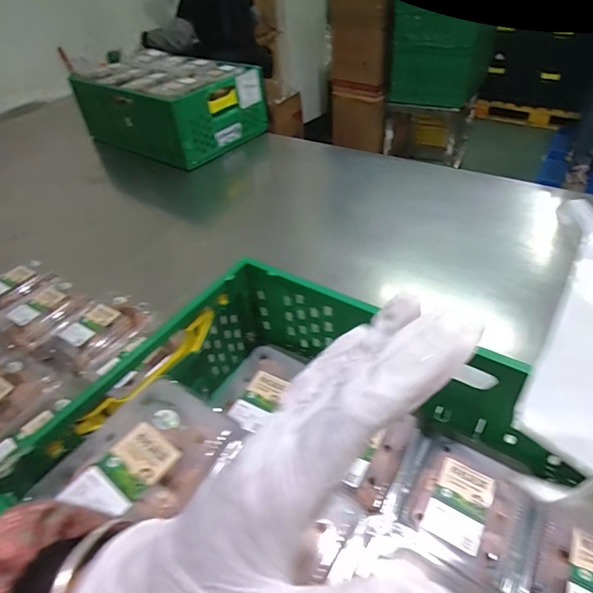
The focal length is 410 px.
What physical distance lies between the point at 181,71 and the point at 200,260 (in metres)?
0.632

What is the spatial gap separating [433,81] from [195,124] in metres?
1.404

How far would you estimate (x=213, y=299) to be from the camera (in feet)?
1.828

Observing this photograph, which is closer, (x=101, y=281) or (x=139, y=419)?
(x=139, y=419)

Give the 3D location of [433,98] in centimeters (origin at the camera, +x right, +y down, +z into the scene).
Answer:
(71.1, -102.7, 210.1)

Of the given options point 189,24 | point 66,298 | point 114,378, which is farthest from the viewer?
point 189,24

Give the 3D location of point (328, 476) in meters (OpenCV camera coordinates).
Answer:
(0.010, 0.057, 0.129)

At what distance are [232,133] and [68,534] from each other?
1.317 meters

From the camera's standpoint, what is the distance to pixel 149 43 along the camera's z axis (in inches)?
69.37

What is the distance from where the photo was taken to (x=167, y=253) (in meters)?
1.486

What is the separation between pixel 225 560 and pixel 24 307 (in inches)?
31.52

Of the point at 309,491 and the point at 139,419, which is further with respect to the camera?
the point at 139,419

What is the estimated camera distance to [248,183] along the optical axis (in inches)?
57.51

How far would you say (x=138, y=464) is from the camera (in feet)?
1.213

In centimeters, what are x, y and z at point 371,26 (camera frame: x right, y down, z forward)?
(40.1, -143.4, 215.3)

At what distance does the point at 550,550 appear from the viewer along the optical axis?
1.368 ft

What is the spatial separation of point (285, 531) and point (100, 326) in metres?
0.684

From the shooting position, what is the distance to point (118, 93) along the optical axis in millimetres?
1250

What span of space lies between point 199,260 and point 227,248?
0.383 ft

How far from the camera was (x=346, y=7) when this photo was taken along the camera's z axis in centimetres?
212.0

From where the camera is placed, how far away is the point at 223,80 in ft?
4.044

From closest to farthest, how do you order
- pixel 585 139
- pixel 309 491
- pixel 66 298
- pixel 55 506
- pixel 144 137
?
pixel 309 491
pixel 55 506
pixel 66 298
pixel 144 137
pixel 585 139
